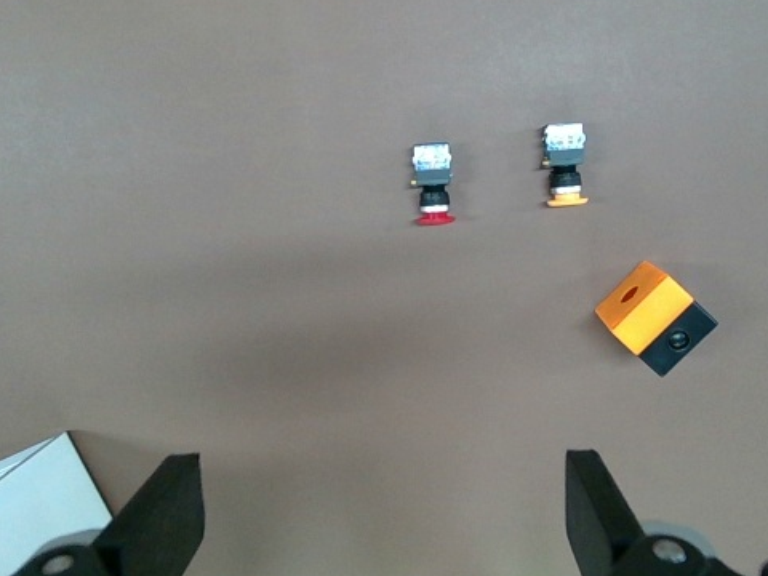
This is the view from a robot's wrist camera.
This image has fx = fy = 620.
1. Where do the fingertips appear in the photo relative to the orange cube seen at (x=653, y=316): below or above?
Below.
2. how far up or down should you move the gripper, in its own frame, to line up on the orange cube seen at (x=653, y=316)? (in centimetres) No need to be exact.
Down by 5 centimetres.
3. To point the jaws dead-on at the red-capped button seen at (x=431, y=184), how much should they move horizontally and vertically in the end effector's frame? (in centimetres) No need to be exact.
Right by 2 centimetres; up by 6 centimetres.
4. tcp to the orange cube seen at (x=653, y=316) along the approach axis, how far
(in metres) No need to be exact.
~0.38 metres.
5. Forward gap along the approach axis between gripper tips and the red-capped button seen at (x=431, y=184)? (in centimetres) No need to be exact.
~44 centimetres.
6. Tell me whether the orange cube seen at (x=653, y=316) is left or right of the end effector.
Right.
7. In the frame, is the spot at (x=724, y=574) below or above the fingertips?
Below.
